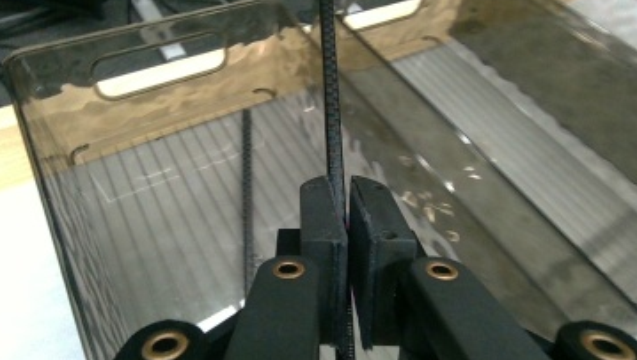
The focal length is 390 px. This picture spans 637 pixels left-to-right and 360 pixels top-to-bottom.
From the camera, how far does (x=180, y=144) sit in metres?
0.260

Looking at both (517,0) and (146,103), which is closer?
(146,103)

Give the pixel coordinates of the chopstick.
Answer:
[327, 87]

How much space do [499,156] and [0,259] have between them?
1.090 ft

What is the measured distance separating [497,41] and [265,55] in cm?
20.4

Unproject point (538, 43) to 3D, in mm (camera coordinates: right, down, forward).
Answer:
(171, -106, 304)

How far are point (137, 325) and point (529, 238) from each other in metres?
0.198

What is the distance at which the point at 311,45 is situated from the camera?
22.9 cm

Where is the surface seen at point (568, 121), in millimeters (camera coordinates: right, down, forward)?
(196, -46, 306)

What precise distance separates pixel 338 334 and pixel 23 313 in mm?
196

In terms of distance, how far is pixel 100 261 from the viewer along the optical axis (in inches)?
7.73

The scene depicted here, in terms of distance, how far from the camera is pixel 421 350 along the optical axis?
0.234 feet

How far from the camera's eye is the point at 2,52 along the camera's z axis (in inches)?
49.02

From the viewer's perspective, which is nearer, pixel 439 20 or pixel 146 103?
pixel 146 103

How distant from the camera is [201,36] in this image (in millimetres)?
233

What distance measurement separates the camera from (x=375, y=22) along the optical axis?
0.321 meters

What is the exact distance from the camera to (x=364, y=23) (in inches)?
12.42

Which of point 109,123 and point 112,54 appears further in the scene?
point 109,123
